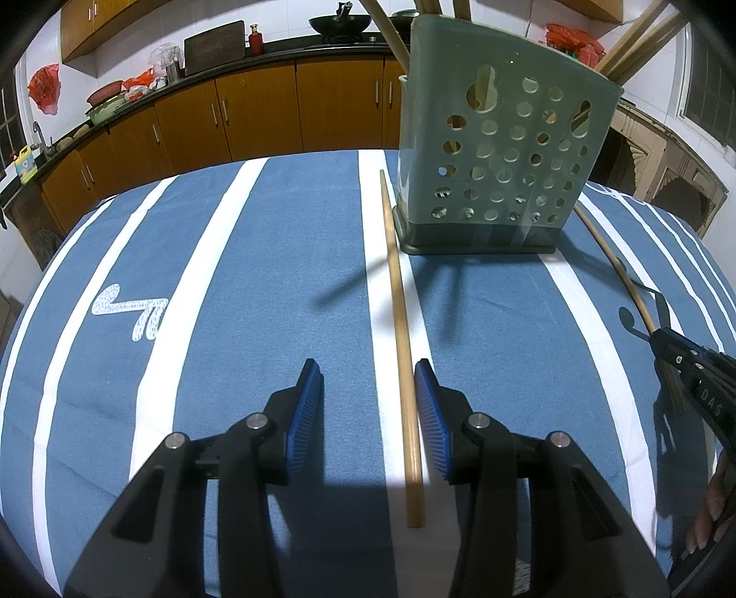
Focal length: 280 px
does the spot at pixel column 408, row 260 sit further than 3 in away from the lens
Yes.
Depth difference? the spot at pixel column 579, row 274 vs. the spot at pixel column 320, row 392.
2.1 in.
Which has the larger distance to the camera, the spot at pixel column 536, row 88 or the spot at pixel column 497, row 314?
The spot at pixel column 497, row 314.
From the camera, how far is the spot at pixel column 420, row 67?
3.6 in.
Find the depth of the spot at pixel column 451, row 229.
6.6 in.
